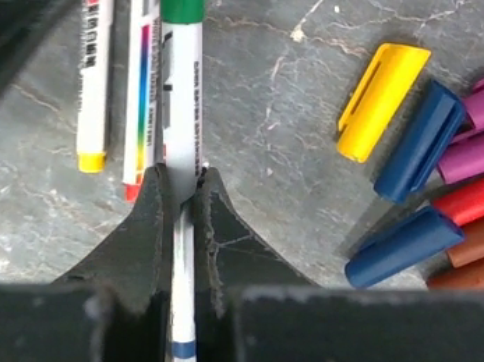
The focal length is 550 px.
### real length of the yellow cap at [396, 63]? (Unit: cm) No need to be exact.
4cm.

### Estimate how far from the lens the yellow cap at [396, 63] is. (Unit: cm) No need to be exact.
17cm.

